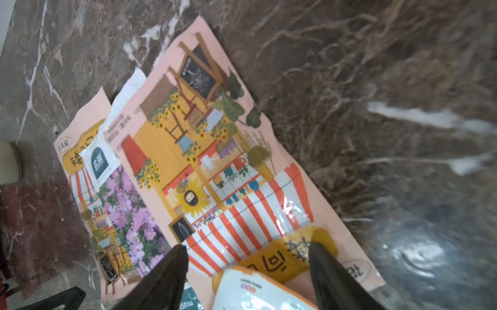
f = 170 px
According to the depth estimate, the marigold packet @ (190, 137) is 11.6 cm from the camera.
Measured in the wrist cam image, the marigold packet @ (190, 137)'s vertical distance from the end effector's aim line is 4.5 cm up.
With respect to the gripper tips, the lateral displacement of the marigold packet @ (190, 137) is 3.9 cm to the left.
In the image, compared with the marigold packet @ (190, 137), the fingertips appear lower.
